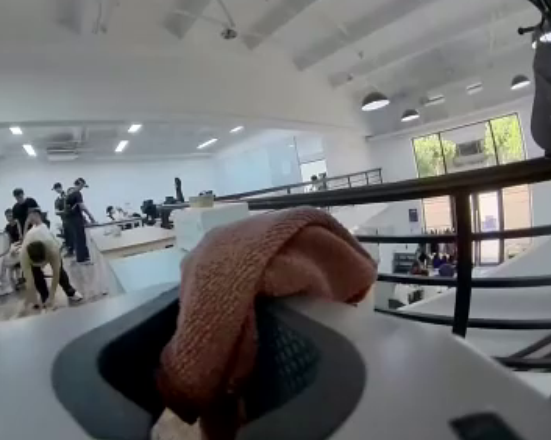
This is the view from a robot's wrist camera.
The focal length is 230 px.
Please give distance of the spot at (153, 42) from the spot at (0, 255). In centimeters, please. A rough figure will do. Leave out the unit. -> 392
Find how much deeper the spot at (289, 30) is than the spot at (124, 247) in this image. In centimeters, please. A rough figure will do. Leave out the unit. -> 178
checking depth order, the spot at (94, 72) or the spot at (153, 42) nearer the camera? -> spot at (94, 72)
How far is the spot at (0, 255) from me, looking through this camera in centimeters? A rough figure will do. Leave out the unit. -> 194
